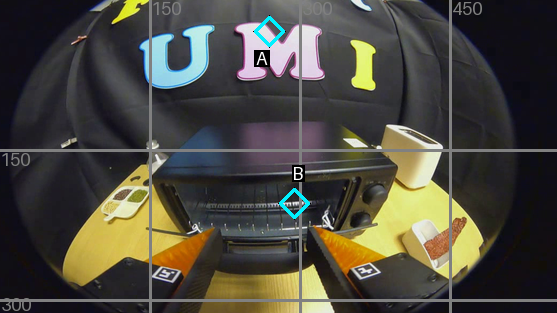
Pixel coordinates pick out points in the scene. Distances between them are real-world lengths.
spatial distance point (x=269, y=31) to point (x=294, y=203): 27.3 inches
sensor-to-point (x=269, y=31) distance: 20.2 inches
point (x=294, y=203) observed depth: 13.5 inches
